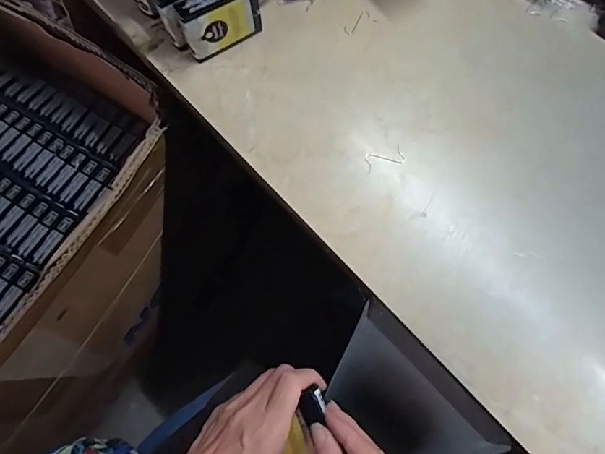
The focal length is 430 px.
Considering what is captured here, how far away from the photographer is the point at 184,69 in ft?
1.344

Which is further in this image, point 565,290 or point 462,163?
point 462,163

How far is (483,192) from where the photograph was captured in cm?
36.1

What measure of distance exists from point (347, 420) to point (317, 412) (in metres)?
0.025

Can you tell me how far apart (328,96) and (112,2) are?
23.6 cm

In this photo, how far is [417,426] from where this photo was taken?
1.176 feet

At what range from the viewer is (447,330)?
1.096 ft

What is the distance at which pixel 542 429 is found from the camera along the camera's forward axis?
0.308 meters

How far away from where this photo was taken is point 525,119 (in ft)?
1.254

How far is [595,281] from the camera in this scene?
0.338 meters

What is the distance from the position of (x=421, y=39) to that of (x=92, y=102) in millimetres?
433

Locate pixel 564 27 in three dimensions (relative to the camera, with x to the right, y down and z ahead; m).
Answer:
(0.274, -0.209, 0.411)

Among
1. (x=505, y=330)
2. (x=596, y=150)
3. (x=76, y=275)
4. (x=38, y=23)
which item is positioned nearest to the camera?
(x=505, y=330)

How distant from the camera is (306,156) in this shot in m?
0.379

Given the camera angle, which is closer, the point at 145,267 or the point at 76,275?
the point at 76,275

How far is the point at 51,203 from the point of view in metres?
0.551

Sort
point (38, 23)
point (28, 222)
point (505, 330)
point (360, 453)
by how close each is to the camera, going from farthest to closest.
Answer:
point (28, 222) → point (38, 23) → point (505, 330) → point (360, 453)

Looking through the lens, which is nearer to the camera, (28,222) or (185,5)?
(185,5)

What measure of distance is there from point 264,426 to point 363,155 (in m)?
0.229

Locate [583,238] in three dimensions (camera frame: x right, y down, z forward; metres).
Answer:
(0.241, 0.010, 0.347)

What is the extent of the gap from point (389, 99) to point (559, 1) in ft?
0.749

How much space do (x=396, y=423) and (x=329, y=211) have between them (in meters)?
0.189

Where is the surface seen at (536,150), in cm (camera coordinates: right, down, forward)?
(21.6, -7.1, 37.2)
